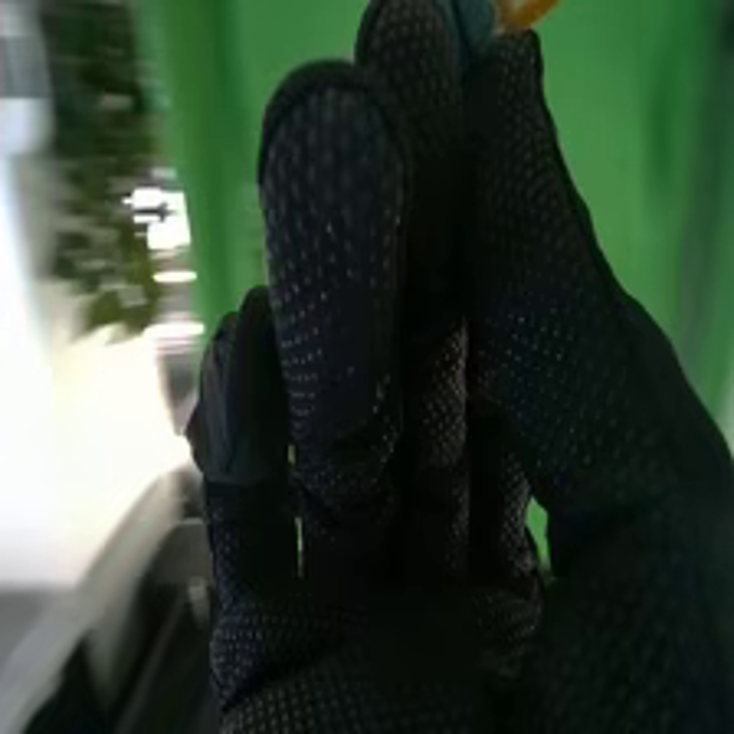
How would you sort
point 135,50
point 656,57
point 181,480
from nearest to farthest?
point 656,57, point 135,50, point 181,480

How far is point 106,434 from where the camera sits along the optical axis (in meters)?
2.717

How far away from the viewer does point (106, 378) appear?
270.2 centimetres

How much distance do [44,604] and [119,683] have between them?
2.008 feet

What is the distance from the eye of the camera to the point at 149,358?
306.7 cm

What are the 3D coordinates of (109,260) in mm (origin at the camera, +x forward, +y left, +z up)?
(2493, 1771, 397)

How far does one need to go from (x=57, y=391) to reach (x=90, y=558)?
2.321ft

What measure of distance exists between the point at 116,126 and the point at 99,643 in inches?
80.34

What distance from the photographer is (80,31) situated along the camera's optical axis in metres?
2.243

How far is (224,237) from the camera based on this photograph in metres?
1.250

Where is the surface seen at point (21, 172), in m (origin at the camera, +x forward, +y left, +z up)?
(2.143, 2.036, 0.631)

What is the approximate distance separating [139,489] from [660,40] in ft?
11.658

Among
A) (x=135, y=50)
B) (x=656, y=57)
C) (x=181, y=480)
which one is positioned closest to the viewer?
(x=656, y=57)

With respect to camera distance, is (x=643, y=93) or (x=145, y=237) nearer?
(x=643, y=93)

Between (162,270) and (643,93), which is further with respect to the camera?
(162,270)

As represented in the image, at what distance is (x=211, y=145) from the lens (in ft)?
3.918

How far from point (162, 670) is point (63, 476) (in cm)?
99.3

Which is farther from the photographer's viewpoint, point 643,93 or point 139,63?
point 139,63

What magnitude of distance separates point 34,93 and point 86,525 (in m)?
1.577

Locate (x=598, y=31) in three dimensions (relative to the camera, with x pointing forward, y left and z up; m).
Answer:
(1.071, -0.665, 0.548)

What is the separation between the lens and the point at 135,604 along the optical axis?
297.5cm

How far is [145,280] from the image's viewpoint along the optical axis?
2.624 metres

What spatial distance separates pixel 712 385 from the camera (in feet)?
4.276
